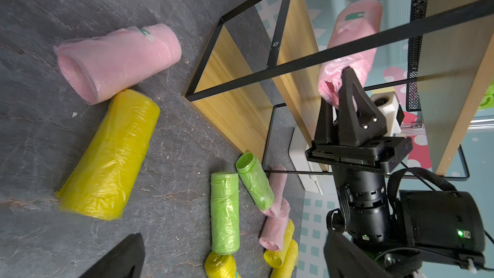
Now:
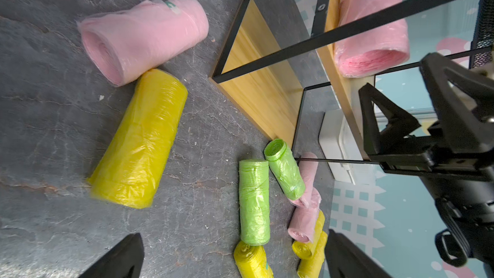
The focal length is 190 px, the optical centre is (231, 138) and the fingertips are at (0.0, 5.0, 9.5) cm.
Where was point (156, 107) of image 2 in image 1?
[129, 124]
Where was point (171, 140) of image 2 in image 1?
[143, 155]
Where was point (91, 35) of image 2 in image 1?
[67, 58]
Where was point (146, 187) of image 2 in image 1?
[116, 199]
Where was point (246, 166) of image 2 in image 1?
[217, 178]
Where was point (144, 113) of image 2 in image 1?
[116, 129]
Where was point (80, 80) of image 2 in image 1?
[54, 98]
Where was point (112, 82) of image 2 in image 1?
[86, 100]
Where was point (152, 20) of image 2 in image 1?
[127, 46]
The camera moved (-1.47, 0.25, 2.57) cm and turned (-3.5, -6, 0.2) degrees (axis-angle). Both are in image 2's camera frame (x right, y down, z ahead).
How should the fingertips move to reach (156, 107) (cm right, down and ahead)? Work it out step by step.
Match in image 1: (129, 124)
Lens distortion: small
Without the rotation = (129, 124) rotated by (3.5, 6, -0.2) degrees = (153, 114)
Shift in y = 114 - 107 = 7 px, too small to triangulate
Estimated depth: about 19.5 cm
Right of the camera: about -7.7 cm
Down from the camera: about -3.0 cm
Offset = (right, down, depth) - fingertips = (-7.7, -3.0, 19.5) - (0.0, 5.0, 9.5) = (-7.7, -8.0, 10.0) cm
Is that point where the fingertips would close? no
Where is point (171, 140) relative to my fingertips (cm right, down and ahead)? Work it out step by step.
Match in image 1: (143, 155)
Lens distortion: small
Without the rotation = (143, 155) rotated by (3.5, 6, -0.2) degrees = (166, 143)
Shift in x = 166 - 171 = -5 px, too small to triangulate
Estimated depth: about 21.3 cm
Right of the camera = (x - centre x) * depth / focal length = (171 - 231) * 21.3 / 190 = -6.7 cm
Down from the camera = (y - centre y) * depth / focal length = (140 - 138) * 21.3 / 190 = 0.2 cm
Offset = (right, down, depth) - fingertips = (-6.7, 0.2, 21.3) - (0.0, 5.0, 9.5) = (-6.7, -4.8, 11.8) cm
Is that point where the fingertips would close? no
